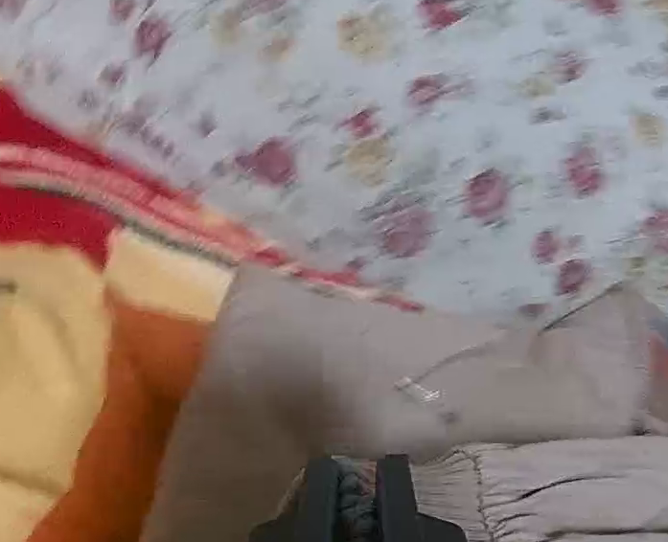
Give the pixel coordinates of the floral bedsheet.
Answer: x=433, y=29
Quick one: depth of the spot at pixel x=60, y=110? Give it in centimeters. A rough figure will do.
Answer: That's 29 cm.
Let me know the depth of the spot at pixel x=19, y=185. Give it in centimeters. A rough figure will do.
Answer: It's 27 cm away.
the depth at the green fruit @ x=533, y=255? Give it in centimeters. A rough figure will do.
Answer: I can't see the green fruit here.
